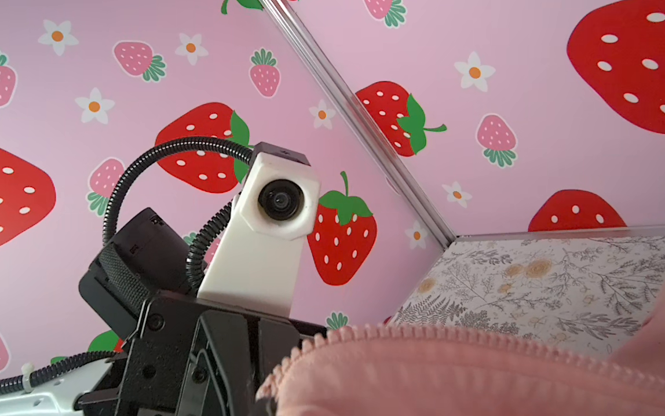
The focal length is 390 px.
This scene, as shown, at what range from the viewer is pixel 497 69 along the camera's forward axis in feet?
2.012

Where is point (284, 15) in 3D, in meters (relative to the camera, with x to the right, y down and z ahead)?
(-0.108, -0.384, 0.816)

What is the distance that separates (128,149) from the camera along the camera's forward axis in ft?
2.215

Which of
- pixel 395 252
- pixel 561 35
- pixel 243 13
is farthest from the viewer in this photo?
pixel 395 252

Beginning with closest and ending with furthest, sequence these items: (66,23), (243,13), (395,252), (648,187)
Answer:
1. (648,187)
2. (66,23)
3. (243,13)
4. (395,252)

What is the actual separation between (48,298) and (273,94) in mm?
549

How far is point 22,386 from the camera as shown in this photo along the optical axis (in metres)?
0.254

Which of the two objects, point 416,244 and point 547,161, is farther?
point 416,244

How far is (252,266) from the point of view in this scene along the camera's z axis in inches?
7.59

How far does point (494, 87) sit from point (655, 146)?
0.204 metres

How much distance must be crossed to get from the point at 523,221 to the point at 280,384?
2.497ft

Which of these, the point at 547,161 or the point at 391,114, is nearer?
the point at 547,161

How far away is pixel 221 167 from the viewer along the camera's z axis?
74.5 cm

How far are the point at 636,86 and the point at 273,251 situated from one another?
0.523 metres

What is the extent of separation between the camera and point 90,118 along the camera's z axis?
651mm

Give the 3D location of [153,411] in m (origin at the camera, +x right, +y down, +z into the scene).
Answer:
(-0.083, 0.087, 0.170)

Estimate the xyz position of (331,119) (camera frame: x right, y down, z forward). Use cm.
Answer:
(-1.0, -18.5, 86.6)

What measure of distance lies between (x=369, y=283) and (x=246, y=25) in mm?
578

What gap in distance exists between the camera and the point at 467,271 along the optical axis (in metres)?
0.768

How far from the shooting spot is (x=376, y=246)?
2.893 ft

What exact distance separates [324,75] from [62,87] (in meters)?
0.512

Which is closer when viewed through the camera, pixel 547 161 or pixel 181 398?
pixel 181 398

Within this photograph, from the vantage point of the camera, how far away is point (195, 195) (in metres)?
0.719
